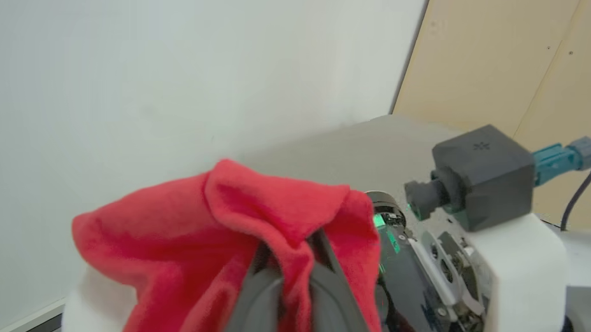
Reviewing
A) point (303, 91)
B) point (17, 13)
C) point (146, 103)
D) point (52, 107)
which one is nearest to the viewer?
point (17, 13)

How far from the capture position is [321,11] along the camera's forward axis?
0.959 metres

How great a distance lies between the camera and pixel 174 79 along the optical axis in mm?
652

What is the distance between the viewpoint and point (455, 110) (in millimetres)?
1396

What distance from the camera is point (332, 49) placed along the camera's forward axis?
107.4cm

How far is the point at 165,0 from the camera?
586 mm

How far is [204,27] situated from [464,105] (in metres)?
1.150

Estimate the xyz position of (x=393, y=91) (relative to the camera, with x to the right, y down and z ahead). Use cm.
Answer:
(51.1, -38.3, 167.6)

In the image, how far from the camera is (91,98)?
0.532 meters

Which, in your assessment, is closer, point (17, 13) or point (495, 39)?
point (17, 13)

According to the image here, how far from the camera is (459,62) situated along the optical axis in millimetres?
1348

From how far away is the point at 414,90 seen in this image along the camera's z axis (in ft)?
4.888

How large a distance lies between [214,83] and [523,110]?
3.891 ft

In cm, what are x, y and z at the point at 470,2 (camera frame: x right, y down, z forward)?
(68.1, -63.6, 127.8)

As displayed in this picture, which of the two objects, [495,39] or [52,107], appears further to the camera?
[495,39]

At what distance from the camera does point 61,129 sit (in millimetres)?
506

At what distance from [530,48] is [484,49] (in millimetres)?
154

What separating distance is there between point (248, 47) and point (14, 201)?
0.575 m

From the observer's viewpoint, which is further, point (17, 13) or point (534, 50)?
point (534, 50)

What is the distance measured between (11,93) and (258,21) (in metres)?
0.530

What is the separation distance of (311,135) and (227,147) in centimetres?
41.0

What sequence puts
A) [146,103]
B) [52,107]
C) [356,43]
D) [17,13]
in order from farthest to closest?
1. [356,43]
2. [146,103]
3. [52,107]
4. [17,13]

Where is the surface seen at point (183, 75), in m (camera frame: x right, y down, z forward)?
(-0.235, -0.189, 0.663)
